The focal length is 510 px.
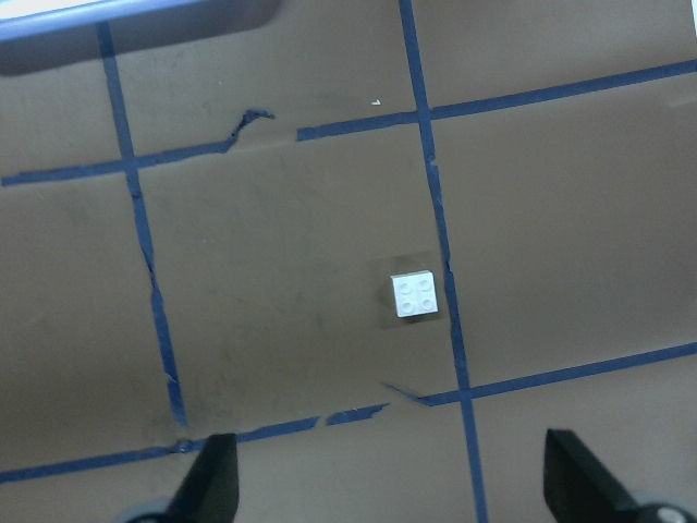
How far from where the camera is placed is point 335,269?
16.42 inches

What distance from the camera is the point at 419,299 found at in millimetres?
400

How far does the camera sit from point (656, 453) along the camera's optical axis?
44.3 cm

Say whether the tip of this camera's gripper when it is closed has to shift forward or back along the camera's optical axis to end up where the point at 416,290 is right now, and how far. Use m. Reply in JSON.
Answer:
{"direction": "forward", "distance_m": 0.240}

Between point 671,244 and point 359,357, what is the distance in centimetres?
28.2

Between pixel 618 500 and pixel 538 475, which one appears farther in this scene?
pixel 538 475

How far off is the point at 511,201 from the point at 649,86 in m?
0.150

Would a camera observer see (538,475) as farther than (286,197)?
Yes

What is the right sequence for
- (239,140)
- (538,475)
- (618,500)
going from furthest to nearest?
(538,475), (239,140), (618,500)

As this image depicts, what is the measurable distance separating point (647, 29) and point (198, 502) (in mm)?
480

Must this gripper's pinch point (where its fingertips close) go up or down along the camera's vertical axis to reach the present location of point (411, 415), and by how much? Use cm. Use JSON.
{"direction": "down", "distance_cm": 7.3}

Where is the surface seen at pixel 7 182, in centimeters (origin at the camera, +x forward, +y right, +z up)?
(39.8, -27.1, 6.2)

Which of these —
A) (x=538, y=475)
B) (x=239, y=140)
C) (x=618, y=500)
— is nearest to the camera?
(x=618, y=500)

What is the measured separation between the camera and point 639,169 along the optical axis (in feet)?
1.393

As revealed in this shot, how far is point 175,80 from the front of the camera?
1.309 ft

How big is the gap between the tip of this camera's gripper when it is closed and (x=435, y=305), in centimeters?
24.9

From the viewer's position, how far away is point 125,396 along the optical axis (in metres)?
0.415

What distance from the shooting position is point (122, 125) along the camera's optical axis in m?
0.399

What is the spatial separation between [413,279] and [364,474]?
0.571 ft

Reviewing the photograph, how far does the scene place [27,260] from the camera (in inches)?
15.86

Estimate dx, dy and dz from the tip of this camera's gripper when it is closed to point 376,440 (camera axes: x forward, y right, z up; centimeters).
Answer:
(26.9, 1.0, -9.4)

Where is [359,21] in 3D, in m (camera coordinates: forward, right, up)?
(0.404, 0.007, 0.192)

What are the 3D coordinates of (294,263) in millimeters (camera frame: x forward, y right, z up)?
(415, -46, -1)

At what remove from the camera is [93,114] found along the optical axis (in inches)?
15.65

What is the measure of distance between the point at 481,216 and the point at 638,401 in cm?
21.4

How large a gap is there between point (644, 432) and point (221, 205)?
411 millimetres

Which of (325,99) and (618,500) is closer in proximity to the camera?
(618,500)
